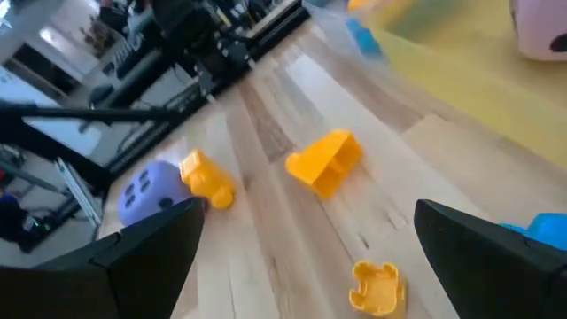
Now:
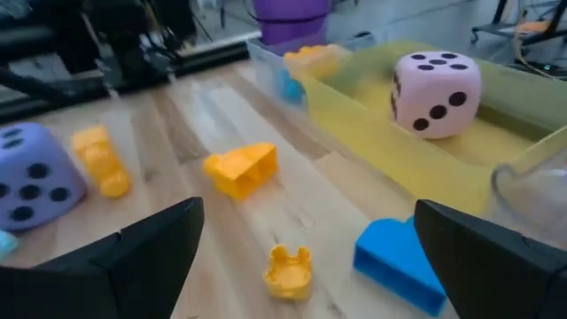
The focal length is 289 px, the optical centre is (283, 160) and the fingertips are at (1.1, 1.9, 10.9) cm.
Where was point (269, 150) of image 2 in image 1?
[345, 138]
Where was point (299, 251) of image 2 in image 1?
[385, 267]
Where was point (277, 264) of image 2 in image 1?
[365, 280]
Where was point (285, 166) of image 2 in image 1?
[370, 145]
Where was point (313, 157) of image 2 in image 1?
[401, 127]
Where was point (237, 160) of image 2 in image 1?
[315, 158]
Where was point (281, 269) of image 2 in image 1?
[369, 287]
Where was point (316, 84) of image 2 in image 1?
[384, 35]
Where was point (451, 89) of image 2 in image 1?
out of view
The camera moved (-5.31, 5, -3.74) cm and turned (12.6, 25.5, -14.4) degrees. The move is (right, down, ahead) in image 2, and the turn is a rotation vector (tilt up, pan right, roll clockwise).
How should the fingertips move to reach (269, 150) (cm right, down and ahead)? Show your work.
Match in image 1: (345, 138)
Lens distortion: small
With the camera's turn undone = (345, 138) rotated by (-12.6, -25.5, 14.4) degrees = (210, 202)
Parallax in x = 210 - 269 = -59 px
Pixels from centre = 210 - 283 = -73 px
Depth = (focal length × move right - pixels from centre × move ahead) / parallax = (289 × (-5.31) - (-73) × (-3.74)) / (-59) = (-1534.59 - 273.02) / (-59) = -1807.61 / (-59) = 30.6 cm
Right of the camera = (x - centre x) × depth / focal length = (269 - 283) × 30.6 / 289 = -1.5 cm
Down from the camera = (y - centre y) × depth / focal length = (150 - 160) × 30.6 / 289 = -1.1 cm
Offset = (right, down, depth) - fingertips = (-1.5, -1.1, 30.6) - (1.1, 1.9, 10.9) = (-2.6, -3.0, 19.7) cm
Would the fingertips close on that exact spot? no
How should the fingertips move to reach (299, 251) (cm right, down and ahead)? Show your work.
Match in image 1: (385, 267)
Lens distortion: small
With the camera's turn undone = (385, 267) rotated by (-12.6, -25.5, 14.4) degrees = (217, 350)
Parallax in y = 350 - 251 = 99 px
Pixels from centre = 350 - 160 = 190 px
Depth = (focal length × move down - pixels from centre × move ahead) / parallax = (289 × 5 - 190 × (-3.74)) / 99 = (1445 - (-710.6)) / 99 = 2155.6 / 99 = 21.8 cm
Right of the camera = (x - centre x) × depth / focal length = (299 - 283) × 21.8 / 289 = 1.2 cm
Down from the camera = (y - centre y) × depth / focal length = (251 - 160) × 21.8 / 289 = 6.9 cm
Offset = (right, down, depth) - fingertips = (1.2, 6.9, 21.8) - (1.1, 1.9, 10.9) = (0.1, 5.0, 10.9) cm
Would the fingertips close on that exact spot? no
